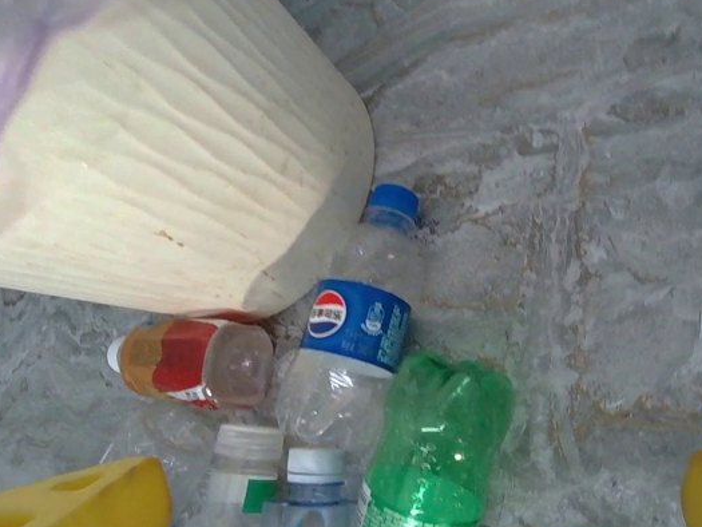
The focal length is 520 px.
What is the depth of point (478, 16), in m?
0.366
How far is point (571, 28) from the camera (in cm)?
32.8
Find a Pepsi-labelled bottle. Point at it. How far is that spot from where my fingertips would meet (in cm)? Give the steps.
Where the fingertips would meet: at (427, 480), depth ≈ 9.3 cm
Pepsi-labelled bottle: at (351, 343), depth ≈ 27.7 cm
Ahead = object depth - fingertip depth = 27.7 - 9.3 = 18.4 cm
Right of the fingertips ≈ -3.8 cm
Down from the fingertips ≈ -0.4 cm
Straight-line distance = √(ahead² + right² + down²) = √(18.4² + (-3.8)² + (-0.4)²) = 18.8 cm
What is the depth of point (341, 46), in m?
0.426
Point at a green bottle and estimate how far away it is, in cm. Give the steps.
Position in the image: (427, 490)
Edges: (369, 466), (486, 499)
Size in the image = √((486 - 369)² + (499 - 466)²) = 122 px
True size ≈ 5.8 cm
Depth = focal length × true size / size in the image = 520 × 5.8 / 122 = 24.7 cm
